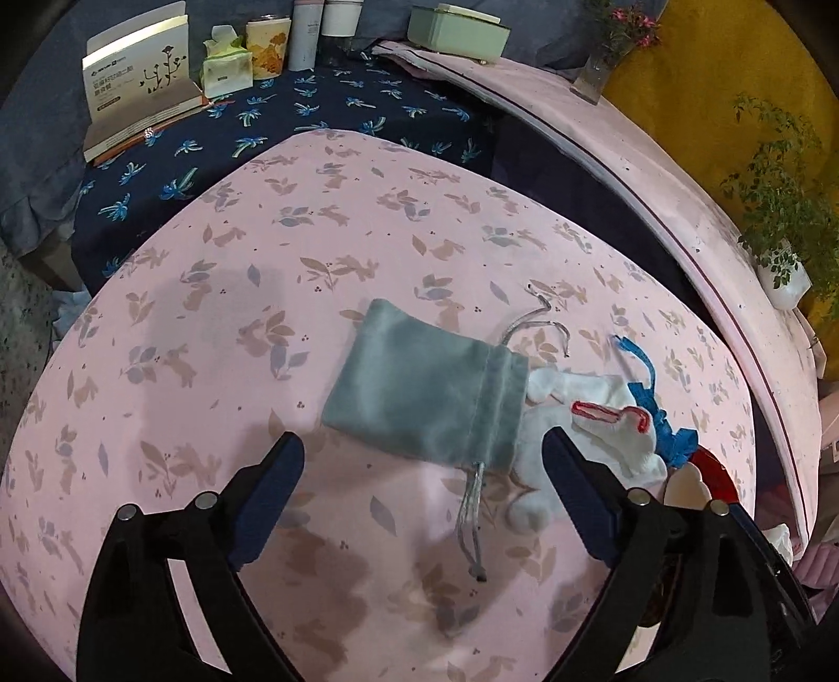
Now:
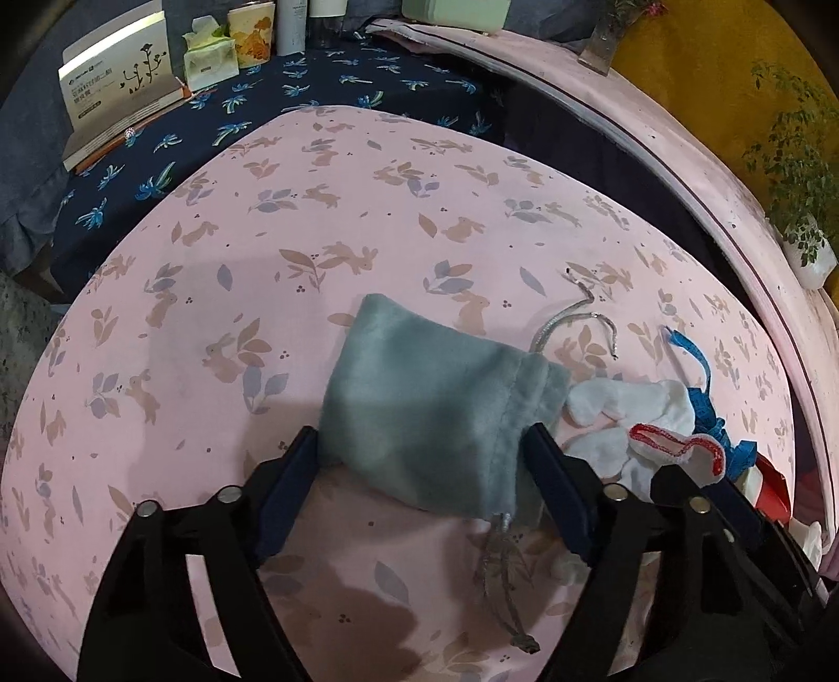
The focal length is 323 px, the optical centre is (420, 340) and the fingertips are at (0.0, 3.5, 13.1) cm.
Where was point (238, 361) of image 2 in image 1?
[267, 341]
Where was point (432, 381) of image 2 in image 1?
[424, 365]
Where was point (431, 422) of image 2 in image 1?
[421, 396]
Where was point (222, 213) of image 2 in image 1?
[248, 221]
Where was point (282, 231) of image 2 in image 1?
[302, 242]
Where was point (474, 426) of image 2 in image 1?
[456, 401]
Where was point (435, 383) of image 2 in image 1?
[426, 366]
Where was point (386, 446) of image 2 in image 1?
[383, 409]
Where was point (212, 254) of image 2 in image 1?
[242, 255]
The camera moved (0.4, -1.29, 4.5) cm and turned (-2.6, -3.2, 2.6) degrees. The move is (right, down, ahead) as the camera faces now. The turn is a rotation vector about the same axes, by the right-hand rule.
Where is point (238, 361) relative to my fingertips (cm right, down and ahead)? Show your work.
Match in image 1: (267, 341)
Lens distortion: too large to triangulate
Depth: about 12.6 cm
Right of the camera: about -8.0 cm
Down from the camera: about 0.9 cm
From the fingertips = (right, down, depth) - fingertips = (-8.0, 0.9, 12.6) - (0.0, 3.5, 13.1) = (-8.0, -2.6, -0.5) cm
Is that point where the fingertips would close? no
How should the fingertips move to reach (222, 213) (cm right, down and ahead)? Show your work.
Match in image 1: (248, 221)
Lens distortion: too large to triangulate
Depth: about 16.8 cm
Right of the camera: about -12.8 cm
Down from the camera: about -8.2 cm
From the fingertips = (right, down, depth) - fingertips = (-12.8, -8.2, 16.8) - (0.0, 3.5, 13.1) = (-12.8, -11.7, 3.7) cm
Is that point where the fingertips would close? no
